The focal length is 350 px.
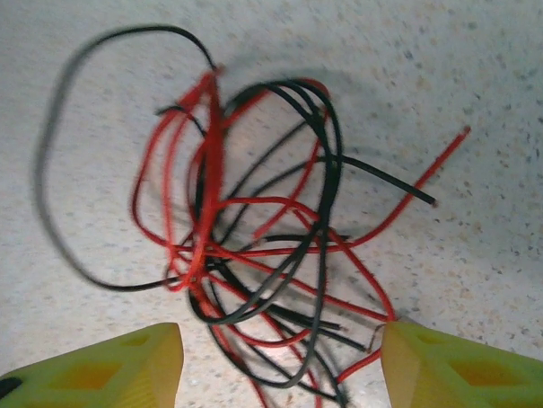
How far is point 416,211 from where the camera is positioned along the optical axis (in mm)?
164

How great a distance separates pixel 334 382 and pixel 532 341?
8.9 cm

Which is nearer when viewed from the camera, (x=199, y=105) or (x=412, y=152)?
(x=412, y=152)

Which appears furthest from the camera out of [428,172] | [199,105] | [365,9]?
[199,105]

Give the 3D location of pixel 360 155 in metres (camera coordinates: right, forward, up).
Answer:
(0.045, 0.178, 0.025)

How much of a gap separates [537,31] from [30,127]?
38.1 cm

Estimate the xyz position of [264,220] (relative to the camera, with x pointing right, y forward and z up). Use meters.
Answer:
(-0.004, 0.203, -0.010)

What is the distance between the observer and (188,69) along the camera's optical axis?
9.36 inches

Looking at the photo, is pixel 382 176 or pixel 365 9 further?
pixel 365 9

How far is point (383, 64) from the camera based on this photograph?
0.176 m

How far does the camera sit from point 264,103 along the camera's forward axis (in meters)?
0.208

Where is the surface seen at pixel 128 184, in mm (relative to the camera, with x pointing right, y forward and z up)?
(-104, 258, 14)

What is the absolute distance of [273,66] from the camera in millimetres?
206

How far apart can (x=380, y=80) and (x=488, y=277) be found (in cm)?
10.5

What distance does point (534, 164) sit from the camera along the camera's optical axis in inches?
5.64

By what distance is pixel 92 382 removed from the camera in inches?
2.84

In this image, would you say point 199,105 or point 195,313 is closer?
point 195,313

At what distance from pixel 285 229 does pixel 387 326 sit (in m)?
0.111

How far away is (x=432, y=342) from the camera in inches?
2.97

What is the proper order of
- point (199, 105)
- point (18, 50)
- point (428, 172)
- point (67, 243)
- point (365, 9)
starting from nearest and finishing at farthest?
point (428, 172) → point (365, 9) → point (199, 105) → point (67, 243) → point (18, 50)

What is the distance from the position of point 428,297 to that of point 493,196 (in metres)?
0.053

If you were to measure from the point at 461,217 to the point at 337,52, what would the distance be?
0.105m

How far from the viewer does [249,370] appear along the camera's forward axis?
0.641 feet
